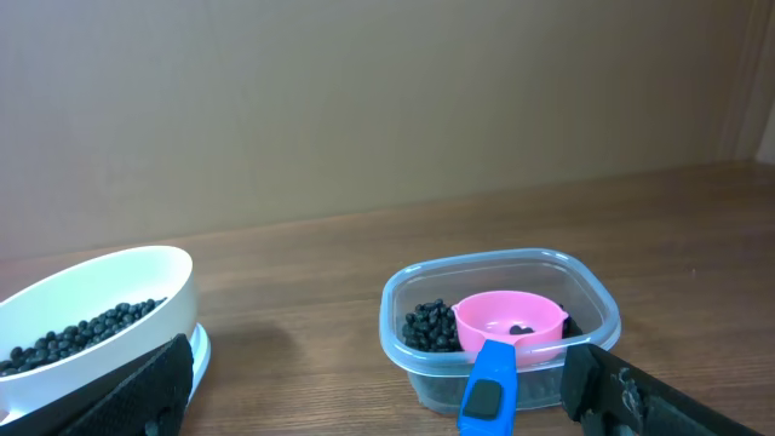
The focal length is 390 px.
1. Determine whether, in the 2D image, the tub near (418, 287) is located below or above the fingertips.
above
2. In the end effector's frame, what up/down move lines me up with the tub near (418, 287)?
12.1 centimetres down
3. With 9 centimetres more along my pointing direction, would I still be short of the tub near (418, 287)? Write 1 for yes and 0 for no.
1
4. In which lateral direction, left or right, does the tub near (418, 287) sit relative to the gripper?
right
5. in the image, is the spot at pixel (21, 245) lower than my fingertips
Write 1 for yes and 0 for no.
0
